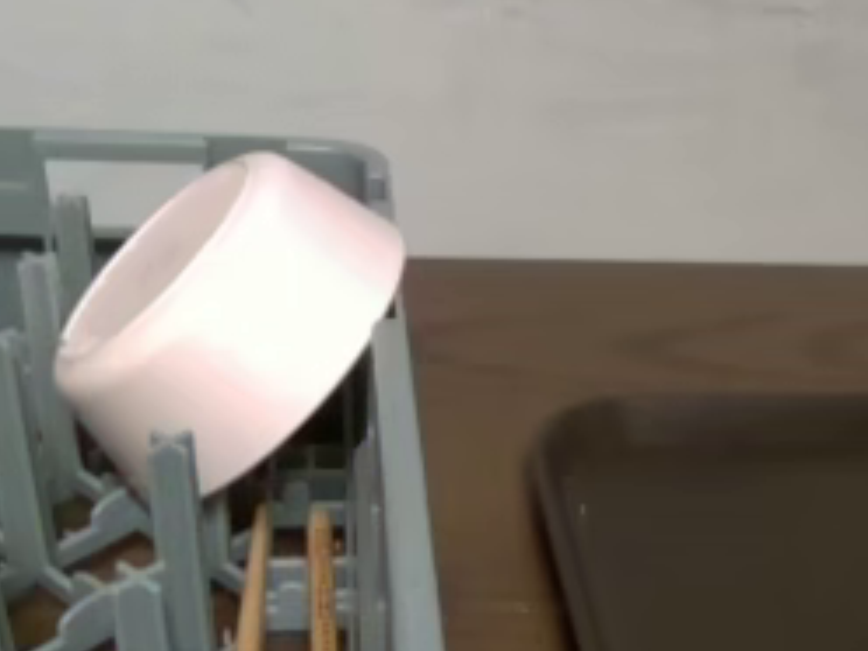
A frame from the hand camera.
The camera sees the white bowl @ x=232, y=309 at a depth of 31.3 cm.
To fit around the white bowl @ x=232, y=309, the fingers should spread 10.2 cm.
